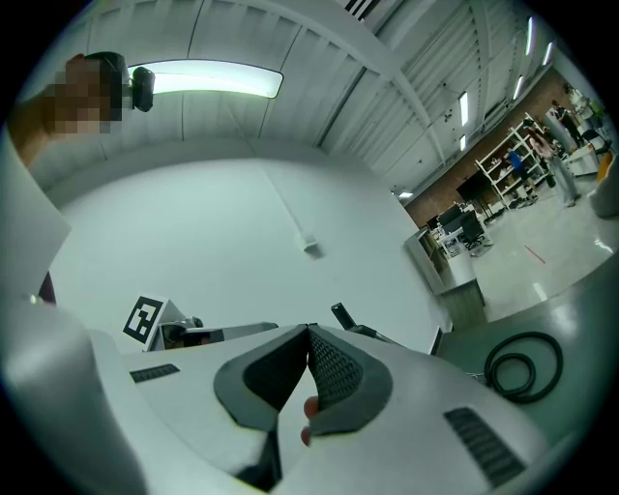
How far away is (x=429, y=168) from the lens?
3.44m

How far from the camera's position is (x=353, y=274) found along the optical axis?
0.88 meters

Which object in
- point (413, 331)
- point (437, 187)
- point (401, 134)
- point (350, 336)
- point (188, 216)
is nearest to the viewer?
point (350, 336)

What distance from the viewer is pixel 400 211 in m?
1.78

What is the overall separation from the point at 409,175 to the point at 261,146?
4034 mm

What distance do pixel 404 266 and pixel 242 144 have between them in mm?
1800

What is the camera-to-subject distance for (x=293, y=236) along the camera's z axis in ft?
2.68

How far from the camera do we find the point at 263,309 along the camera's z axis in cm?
57.1

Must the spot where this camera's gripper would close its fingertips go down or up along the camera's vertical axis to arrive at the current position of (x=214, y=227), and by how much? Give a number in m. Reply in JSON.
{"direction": "up", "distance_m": 0.153}

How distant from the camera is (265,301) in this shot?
0.59 metres

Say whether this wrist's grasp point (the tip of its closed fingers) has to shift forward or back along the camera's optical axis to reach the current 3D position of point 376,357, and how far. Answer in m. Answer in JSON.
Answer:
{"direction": "back", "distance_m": 0.047}

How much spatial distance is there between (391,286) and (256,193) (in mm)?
1127

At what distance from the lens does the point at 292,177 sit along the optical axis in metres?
1.08

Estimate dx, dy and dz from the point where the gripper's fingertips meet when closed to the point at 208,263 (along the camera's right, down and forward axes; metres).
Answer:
(-0.431, 0.014, 0.449)

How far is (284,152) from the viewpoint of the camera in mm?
1237

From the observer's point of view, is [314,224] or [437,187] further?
[437,187]

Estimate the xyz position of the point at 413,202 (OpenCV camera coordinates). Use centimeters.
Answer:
(373.3, -164.2, 450.7)

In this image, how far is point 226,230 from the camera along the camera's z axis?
0.66m

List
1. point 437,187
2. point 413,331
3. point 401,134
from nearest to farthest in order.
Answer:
point 413,331 → point 401,134 → point 437,187

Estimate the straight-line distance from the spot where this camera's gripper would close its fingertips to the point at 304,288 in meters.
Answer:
0.61

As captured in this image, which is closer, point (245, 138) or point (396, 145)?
point (245, 138)

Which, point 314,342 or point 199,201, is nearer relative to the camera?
point 314,342

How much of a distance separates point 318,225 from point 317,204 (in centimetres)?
20.0

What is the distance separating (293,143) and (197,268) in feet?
5.07

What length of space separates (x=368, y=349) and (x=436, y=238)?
405.6cm

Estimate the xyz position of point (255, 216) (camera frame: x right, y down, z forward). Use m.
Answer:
(-0.300, -0.177, 0.772)

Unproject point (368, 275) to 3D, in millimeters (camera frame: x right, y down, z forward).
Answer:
(396, 182, 932)
